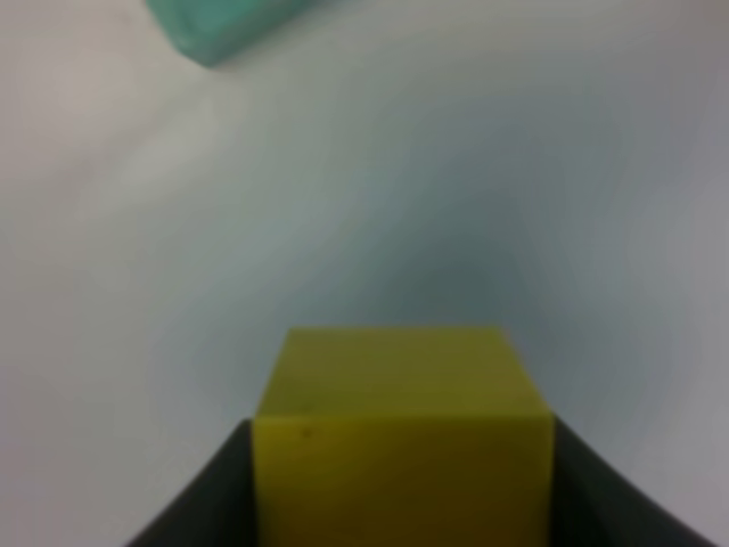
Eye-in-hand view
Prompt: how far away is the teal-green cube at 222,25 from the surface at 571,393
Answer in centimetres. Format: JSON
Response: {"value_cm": 18.0}

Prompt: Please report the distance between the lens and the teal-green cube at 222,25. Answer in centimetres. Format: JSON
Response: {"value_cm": 21.9}

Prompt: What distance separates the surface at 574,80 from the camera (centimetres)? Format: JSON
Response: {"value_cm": 23.7}

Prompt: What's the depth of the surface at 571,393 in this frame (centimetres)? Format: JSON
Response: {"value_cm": 26.6}

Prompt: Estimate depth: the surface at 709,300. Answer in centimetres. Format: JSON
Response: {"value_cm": 26.3}

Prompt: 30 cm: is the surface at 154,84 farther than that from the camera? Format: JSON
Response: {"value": false}

